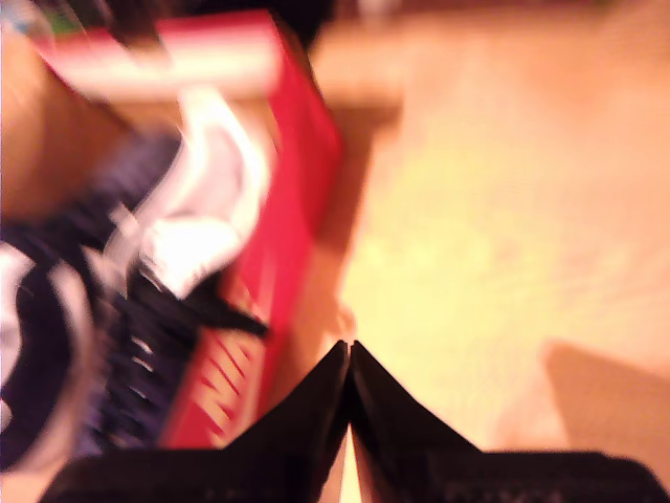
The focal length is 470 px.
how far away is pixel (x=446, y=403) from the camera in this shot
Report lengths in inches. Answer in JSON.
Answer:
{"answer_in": 9.9}
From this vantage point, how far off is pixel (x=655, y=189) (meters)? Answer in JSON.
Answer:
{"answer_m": 0.262}
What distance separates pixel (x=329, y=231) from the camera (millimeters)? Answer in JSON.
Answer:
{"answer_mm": 333}
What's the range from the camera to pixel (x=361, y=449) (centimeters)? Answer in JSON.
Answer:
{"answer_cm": 10.5}
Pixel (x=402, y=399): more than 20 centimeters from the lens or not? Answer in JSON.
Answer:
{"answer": false}
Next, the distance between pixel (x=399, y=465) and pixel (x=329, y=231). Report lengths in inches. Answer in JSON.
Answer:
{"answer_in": 10.5}
